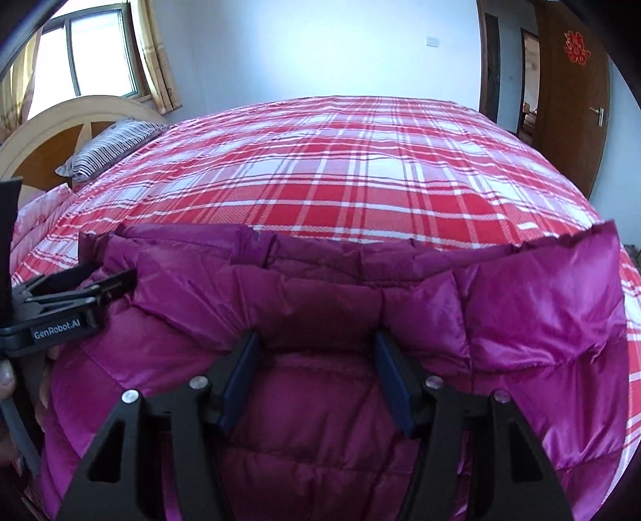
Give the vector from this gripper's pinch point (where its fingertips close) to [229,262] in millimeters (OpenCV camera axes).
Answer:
(-49, -43, 6)

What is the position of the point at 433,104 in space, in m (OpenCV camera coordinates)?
(0.447, -0.625, 0.668)

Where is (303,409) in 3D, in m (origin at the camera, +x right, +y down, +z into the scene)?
(-0.004, 0.057, 0.091)

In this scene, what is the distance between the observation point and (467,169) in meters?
0.263

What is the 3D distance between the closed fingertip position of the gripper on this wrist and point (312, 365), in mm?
24

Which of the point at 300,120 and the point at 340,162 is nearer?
the point at 340,162

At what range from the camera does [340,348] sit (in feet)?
0.362

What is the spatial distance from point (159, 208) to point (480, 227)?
40.3 cm

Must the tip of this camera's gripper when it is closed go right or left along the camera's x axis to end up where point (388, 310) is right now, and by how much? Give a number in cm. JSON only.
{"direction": "right", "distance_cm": 3.6}

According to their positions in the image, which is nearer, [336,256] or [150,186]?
[336,256]

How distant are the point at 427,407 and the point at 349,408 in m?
0.038

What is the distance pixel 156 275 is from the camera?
5.07 inches

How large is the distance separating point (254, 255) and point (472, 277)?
125mm

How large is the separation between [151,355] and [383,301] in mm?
117

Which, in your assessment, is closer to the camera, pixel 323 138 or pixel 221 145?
pixel 323 138

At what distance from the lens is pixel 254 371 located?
0.096 metres

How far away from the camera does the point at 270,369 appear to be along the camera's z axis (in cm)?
10.5

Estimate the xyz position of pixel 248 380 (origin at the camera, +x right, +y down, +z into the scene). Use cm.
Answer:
(-2.5, 4.2, 8.8)

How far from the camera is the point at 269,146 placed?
0.378 m

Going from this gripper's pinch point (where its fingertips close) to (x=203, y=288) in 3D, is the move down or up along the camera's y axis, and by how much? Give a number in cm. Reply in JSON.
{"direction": "up", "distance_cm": 2.9}

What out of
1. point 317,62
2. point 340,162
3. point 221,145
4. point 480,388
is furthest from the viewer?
point 317,62

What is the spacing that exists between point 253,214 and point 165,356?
0.175m

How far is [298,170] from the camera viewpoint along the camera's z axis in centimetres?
29.1

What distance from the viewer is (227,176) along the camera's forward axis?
12.44 inches

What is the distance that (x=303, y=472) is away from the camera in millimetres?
75

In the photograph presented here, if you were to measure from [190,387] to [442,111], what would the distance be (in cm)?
84.9

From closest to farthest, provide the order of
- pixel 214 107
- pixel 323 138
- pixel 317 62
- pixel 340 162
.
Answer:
pixel 340 162 → pixel 323 138 → pixel 317 62 → pixel 214 107
